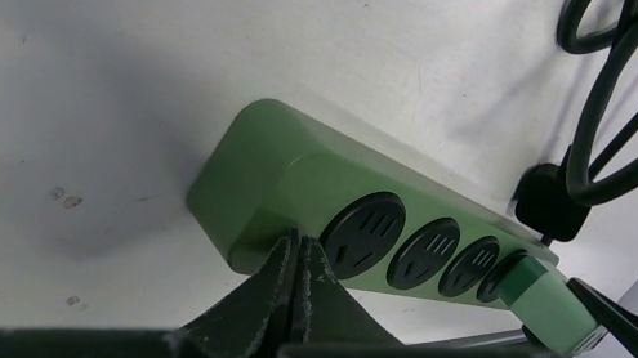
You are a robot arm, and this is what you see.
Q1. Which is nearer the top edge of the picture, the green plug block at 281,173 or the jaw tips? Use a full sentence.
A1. The green plug block at 281,173 is closer to the top edge than the jaw tips.

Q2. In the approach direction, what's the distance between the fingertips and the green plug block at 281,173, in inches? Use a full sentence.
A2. The forward distance from the fingertips along the approach axis to the green plug block at 281,173 is 0.2 inches.

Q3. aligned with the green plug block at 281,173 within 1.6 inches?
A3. yes

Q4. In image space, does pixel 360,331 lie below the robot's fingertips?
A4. Yes.

